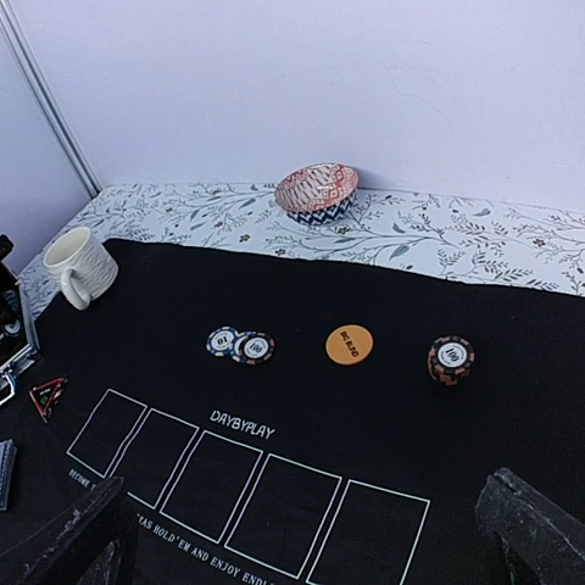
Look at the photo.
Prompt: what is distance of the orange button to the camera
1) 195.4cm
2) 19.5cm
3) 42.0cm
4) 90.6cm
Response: 3) 42.0cm

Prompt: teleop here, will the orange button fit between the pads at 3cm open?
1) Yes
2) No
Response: 2) No

